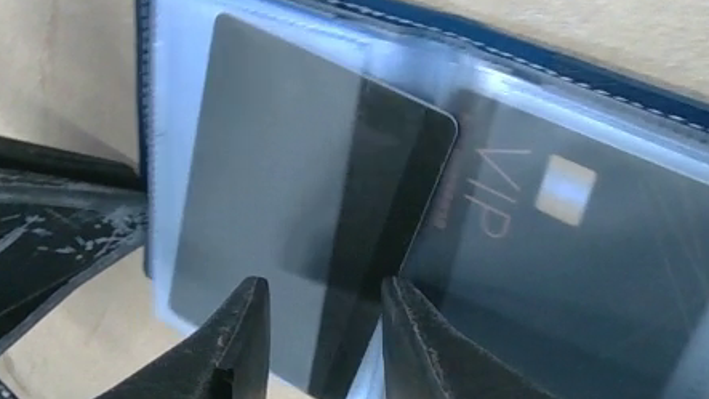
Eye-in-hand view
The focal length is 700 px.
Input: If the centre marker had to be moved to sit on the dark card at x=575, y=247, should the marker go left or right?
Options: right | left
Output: right
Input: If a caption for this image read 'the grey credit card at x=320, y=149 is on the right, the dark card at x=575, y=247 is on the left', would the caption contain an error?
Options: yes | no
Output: yes
